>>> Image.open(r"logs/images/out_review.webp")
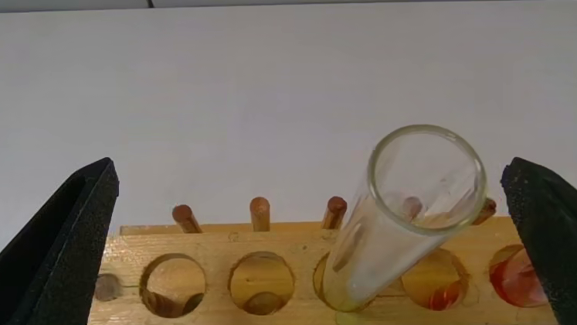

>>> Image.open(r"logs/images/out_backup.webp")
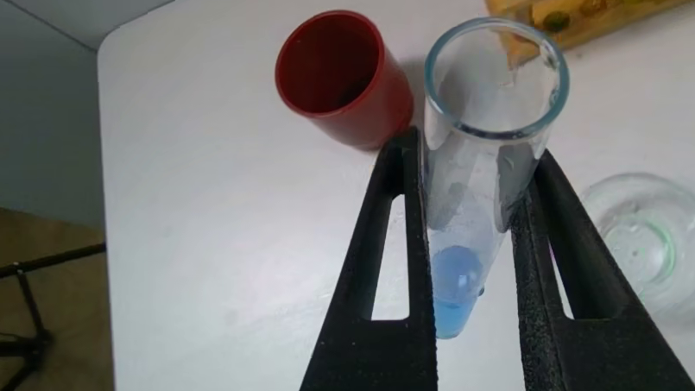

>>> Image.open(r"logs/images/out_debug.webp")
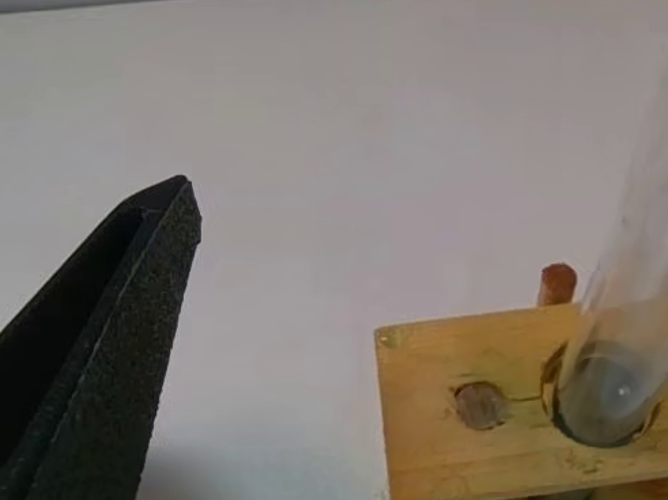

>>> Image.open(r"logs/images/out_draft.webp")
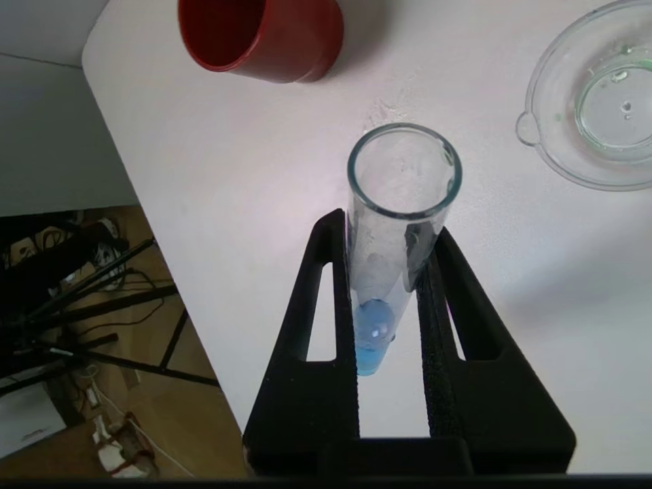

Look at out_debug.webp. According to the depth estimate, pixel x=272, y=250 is 293 millimetres from the camera.
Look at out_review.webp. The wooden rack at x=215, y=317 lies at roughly 165 millimetres from the camera.
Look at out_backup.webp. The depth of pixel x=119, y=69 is 605 millimetres.
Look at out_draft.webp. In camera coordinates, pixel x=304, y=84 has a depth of 355 millimetres.
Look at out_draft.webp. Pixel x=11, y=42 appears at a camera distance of 477 millimetres.
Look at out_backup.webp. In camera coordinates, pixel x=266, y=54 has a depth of 531 millimetres.
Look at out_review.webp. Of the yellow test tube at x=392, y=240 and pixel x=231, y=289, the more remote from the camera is pixel x=231, y=289.
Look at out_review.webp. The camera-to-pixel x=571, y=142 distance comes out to 300 millimetres.
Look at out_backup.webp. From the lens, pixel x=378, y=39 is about 371 millimetres away.
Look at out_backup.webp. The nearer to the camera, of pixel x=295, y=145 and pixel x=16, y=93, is pixel x=295, y=145.
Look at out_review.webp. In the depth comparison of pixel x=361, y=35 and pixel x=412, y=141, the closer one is pixel x=412, y=141.
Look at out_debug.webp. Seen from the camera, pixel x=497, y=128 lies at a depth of 307 millimetres.
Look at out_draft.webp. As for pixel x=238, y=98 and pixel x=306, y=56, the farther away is pixel x=238, y=98.
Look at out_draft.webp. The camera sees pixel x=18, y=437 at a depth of 2134 millimetres.
